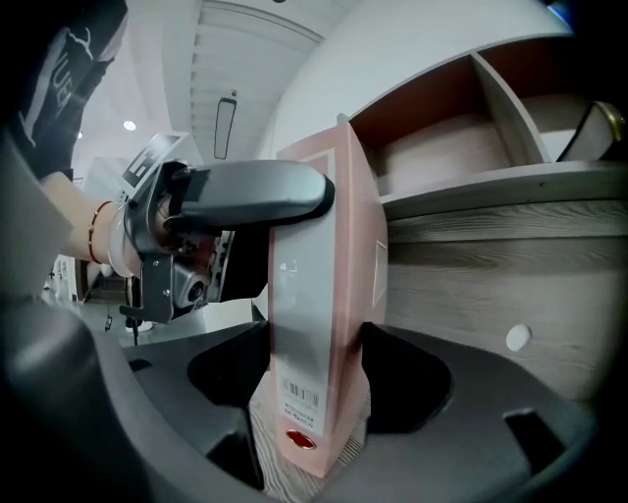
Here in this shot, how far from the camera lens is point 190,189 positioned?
6.8 cm

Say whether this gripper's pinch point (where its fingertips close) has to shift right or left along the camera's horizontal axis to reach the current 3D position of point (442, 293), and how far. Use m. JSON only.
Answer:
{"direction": "right", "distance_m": 0.250}

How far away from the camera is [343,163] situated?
0.075 m

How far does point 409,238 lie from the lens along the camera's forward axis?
0.280 meters

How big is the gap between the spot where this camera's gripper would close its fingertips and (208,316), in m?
0.844

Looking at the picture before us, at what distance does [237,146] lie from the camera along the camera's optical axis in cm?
209.2

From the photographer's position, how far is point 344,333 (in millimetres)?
68

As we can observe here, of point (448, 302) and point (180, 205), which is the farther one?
point (448, 302)

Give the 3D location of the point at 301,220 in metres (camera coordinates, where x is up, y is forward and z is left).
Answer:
(0.018, 0.085, 0.008)

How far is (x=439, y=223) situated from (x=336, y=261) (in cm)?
26.7

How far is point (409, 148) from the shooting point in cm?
27.2

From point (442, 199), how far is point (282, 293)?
23.5cm

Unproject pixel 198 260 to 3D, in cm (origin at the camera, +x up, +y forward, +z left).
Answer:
(-0.8, 10.9, 10.1)

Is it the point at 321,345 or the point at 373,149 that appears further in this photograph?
the point at 373,149

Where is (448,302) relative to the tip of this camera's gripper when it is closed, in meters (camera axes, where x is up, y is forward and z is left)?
(-0.041, 0.109, -0.258)

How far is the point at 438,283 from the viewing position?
0.236 m

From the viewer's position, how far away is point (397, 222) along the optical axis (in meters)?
0.297

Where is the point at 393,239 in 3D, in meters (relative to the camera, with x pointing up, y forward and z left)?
(0.028, 0.311, -0.177)

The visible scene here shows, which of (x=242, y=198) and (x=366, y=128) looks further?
(x=366, y=128)

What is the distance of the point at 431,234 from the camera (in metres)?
0.242

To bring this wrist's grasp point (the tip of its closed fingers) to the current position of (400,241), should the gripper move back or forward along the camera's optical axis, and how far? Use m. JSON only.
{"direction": "forward", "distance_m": 0.191}

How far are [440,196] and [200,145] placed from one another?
3.266 metres

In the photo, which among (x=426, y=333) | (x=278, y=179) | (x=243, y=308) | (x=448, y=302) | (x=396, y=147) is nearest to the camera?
(x=278, y=179)

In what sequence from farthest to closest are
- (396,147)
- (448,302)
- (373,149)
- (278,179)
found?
(373,149)
(396,147)
(448,302)
(278,179)

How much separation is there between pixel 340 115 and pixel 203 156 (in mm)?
3235

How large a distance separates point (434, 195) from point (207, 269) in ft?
0.895
